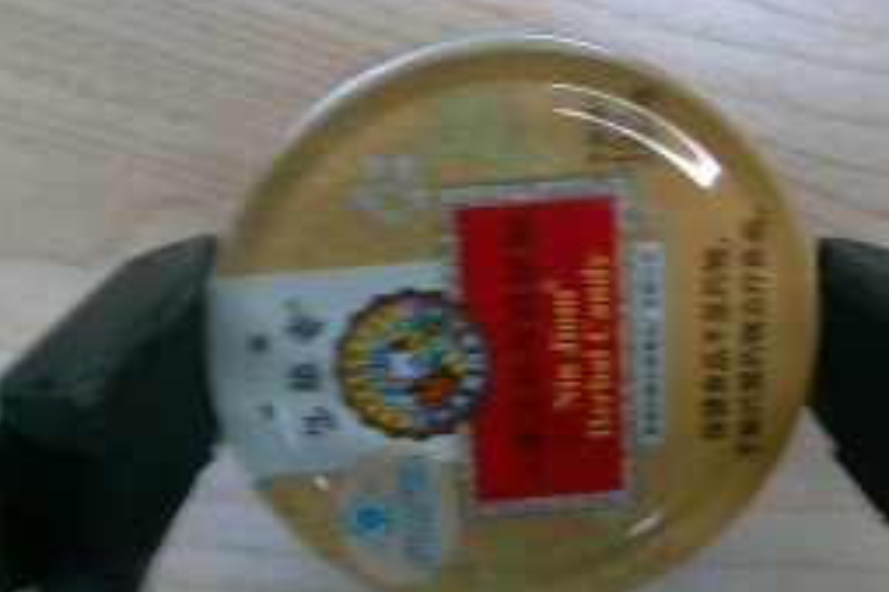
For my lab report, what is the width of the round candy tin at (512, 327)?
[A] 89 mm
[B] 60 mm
B

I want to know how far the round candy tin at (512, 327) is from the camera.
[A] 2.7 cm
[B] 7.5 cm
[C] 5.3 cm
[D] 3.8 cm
B

